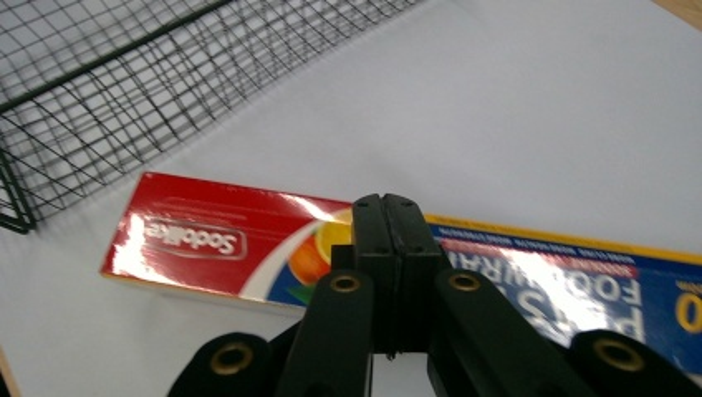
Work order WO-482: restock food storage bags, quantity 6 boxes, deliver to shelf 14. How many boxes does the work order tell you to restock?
The work order asks for 6 boxes.
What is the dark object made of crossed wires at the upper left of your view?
A wire basket
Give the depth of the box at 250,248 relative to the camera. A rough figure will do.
162mm
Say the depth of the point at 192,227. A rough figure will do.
164mm
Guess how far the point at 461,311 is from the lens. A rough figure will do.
63mm
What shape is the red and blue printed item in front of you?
Long and rectangular
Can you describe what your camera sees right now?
A long red and blue printed box lies on a white surface, with its lettering upside down and fruit pictured on it. A dark wire basket is at the upper left, and my black gripper fingers are in front of the box.
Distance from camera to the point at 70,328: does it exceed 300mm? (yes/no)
no
